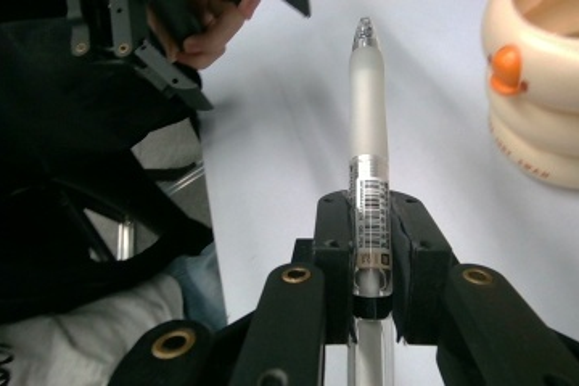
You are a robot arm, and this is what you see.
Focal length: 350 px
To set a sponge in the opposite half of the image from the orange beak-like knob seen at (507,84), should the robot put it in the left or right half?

Left

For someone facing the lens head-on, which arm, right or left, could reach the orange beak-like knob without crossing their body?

Left

